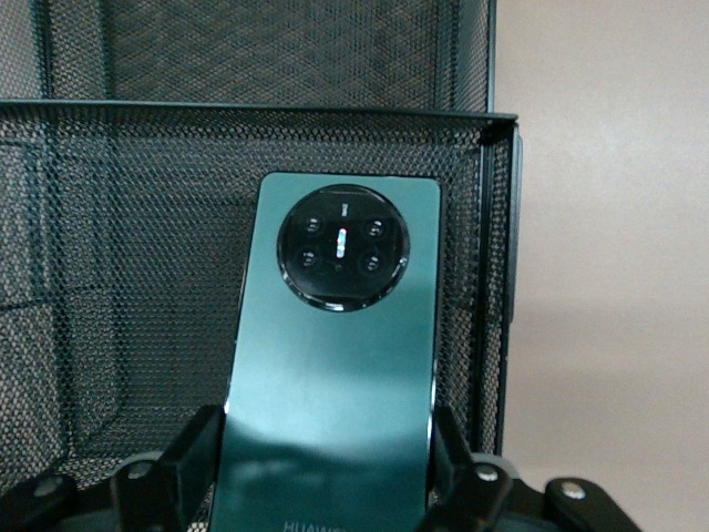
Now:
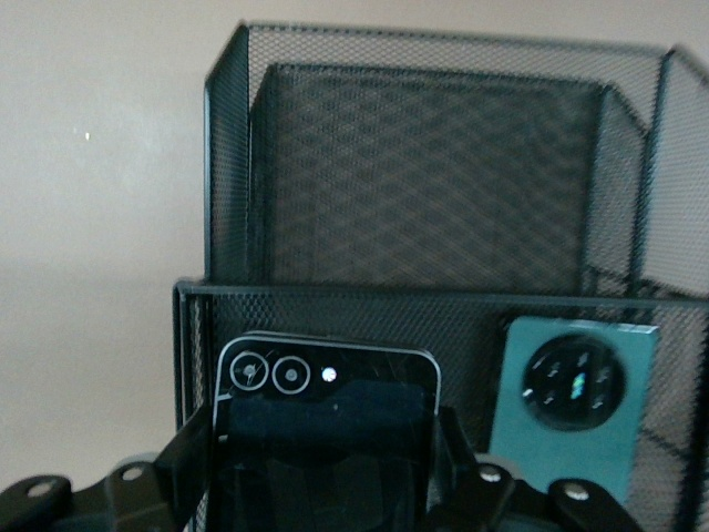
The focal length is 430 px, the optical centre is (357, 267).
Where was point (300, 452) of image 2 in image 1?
out of view
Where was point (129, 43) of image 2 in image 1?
out of view
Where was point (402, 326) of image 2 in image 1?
hidden
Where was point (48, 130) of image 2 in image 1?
out of view
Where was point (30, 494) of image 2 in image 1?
on the gripper
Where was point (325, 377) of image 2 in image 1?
out of view
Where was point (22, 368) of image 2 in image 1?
out of view
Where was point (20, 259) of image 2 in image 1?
out of view
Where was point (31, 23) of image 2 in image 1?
out of view
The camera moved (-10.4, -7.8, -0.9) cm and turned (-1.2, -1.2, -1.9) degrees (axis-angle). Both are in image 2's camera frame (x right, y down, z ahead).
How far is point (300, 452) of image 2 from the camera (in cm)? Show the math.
Match in image 1: out of view, so can't triangulate
Estimated depth ≈ 14.0 cm
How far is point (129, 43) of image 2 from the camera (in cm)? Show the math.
Match in image 1: out of view, so can't triangulate
Estimated depth ≈ 30.3 cm
